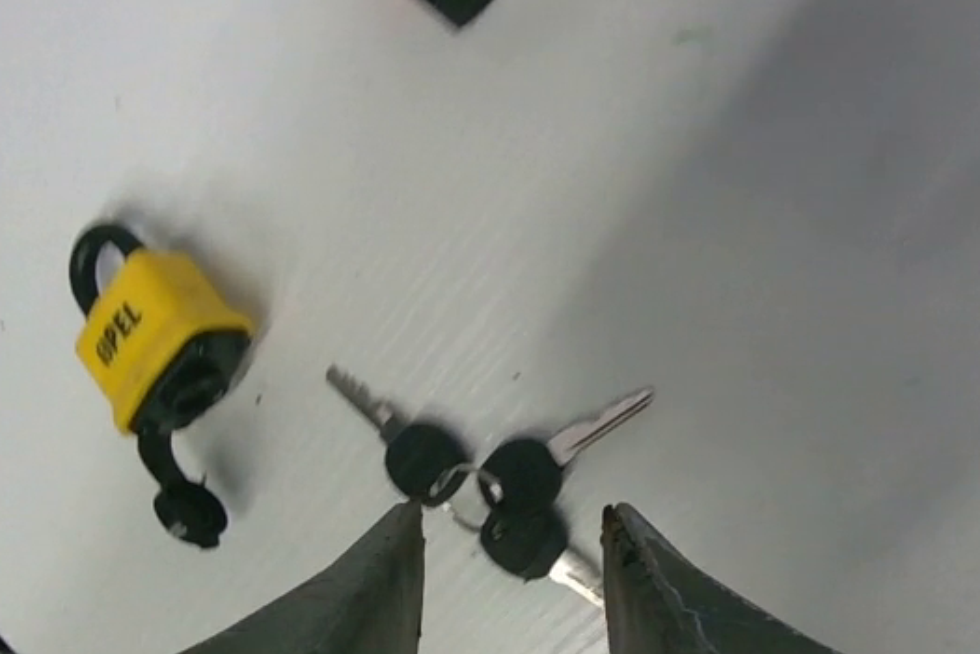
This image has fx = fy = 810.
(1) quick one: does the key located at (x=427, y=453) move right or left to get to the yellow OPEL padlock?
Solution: left
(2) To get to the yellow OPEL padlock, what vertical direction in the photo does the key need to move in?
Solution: up
